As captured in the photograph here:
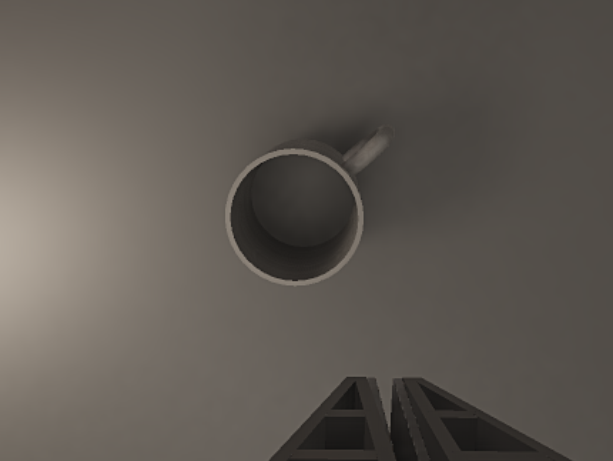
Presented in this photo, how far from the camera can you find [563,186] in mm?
433

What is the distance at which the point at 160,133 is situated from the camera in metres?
0.440

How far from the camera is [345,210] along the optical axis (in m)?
0.440

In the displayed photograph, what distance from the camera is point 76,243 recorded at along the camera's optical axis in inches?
18.10

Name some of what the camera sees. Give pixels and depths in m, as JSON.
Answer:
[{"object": "mug", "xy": [301, 209], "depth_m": 0.442}]

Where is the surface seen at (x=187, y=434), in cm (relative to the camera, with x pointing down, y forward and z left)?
(16.4, 48.7, 9.6)

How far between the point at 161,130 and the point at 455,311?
249 mm

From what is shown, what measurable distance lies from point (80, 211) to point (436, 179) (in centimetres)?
25.9

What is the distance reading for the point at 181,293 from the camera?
0.463 metres

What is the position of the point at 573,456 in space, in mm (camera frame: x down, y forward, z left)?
(176, 474, -209)

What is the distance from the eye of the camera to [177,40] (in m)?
0.427

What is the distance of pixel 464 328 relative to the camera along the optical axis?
1.501ft

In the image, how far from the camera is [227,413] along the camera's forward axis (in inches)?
18.96

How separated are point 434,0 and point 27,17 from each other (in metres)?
0.273
